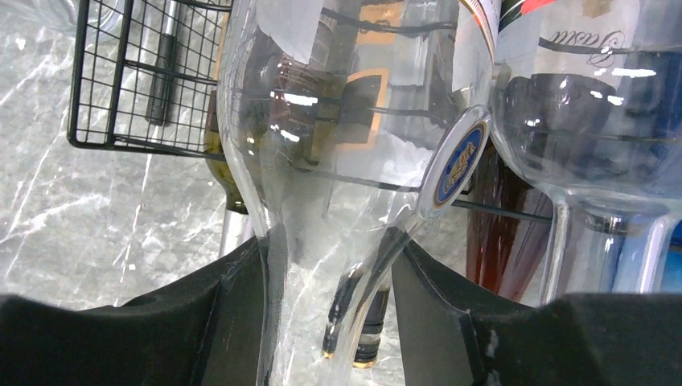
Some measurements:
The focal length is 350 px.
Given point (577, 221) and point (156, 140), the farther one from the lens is point (156, 140).
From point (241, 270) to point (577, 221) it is 108 millimeters.
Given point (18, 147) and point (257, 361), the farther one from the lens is point (18, 147).
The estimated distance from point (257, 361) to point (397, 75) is 96 millimeters.
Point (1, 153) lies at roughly 370 millimeters from the camera.
